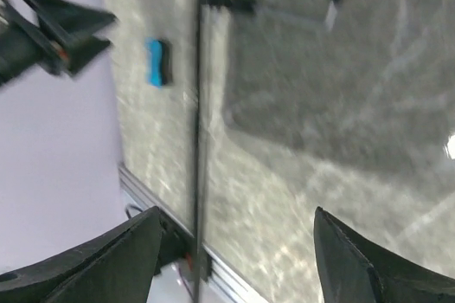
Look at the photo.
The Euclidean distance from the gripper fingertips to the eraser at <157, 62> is 43 cm.
